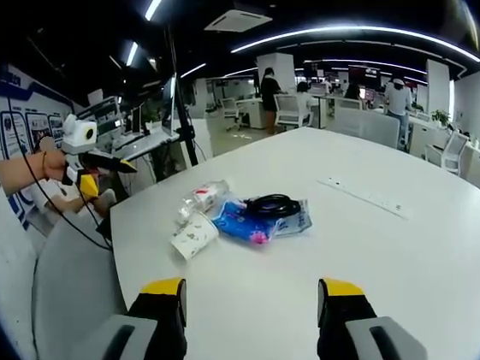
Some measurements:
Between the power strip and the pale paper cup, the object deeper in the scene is the power strip.
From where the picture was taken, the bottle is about 419 millimeters away.
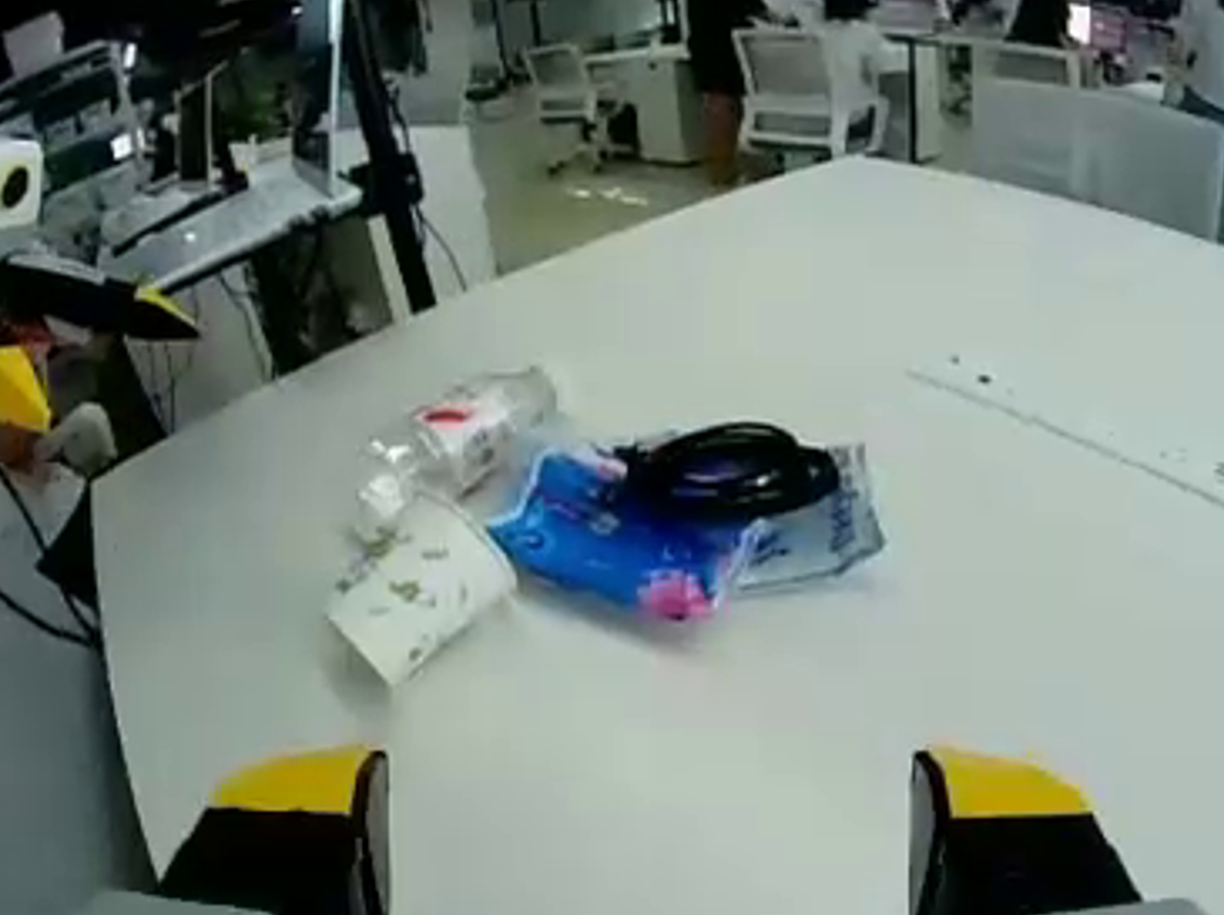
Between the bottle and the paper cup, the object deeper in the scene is the bottle.
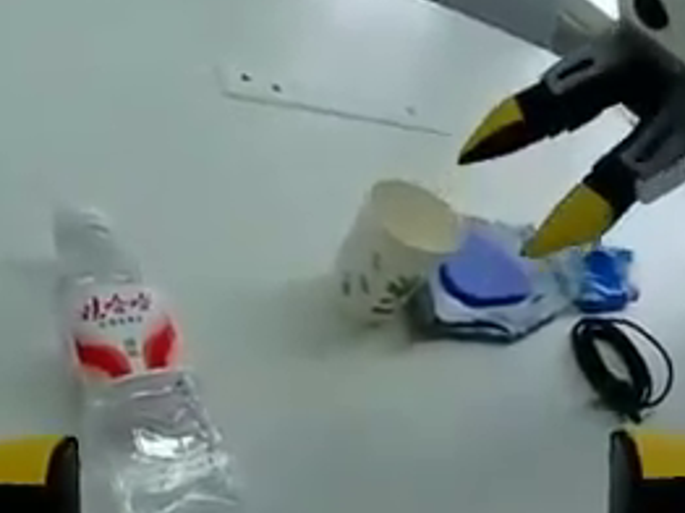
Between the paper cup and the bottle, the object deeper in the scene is the paper cup.
